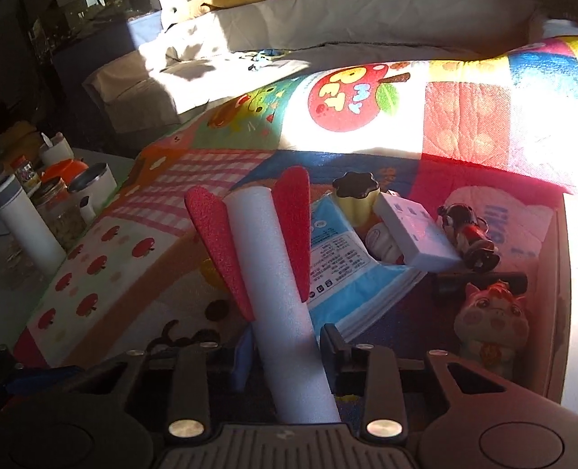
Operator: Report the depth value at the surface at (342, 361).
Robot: 9.2 centimeters
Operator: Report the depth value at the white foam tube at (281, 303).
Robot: 12.4 centimeters
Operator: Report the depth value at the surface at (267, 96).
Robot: 49.1 centimeters
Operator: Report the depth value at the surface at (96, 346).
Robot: 24.3 centimeters
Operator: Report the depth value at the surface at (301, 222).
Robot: 13.8 centimeters
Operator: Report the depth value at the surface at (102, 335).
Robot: 25.1 centimeters
